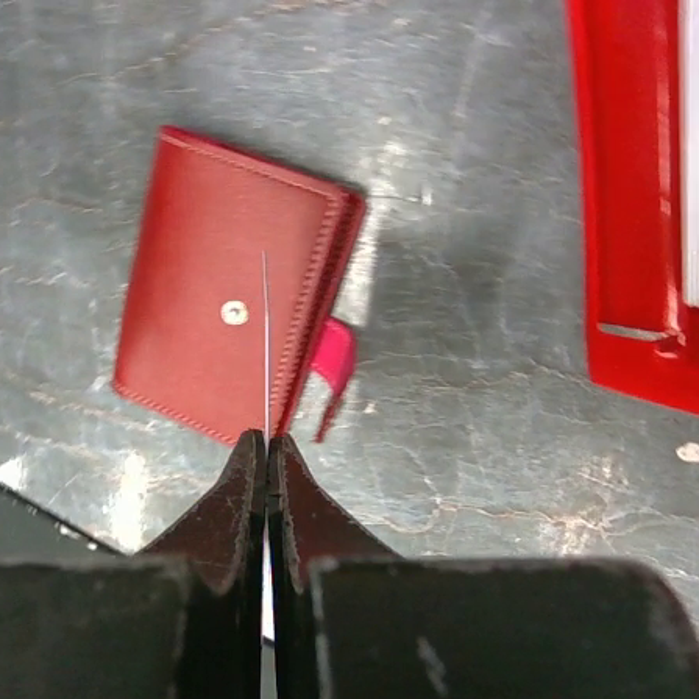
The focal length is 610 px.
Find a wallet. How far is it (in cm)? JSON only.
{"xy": [234, 219], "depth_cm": 20.6}
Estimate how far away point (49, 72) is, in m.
0.242
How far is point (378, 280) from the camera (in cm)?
20.6
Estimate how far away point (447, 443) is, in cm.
21.2
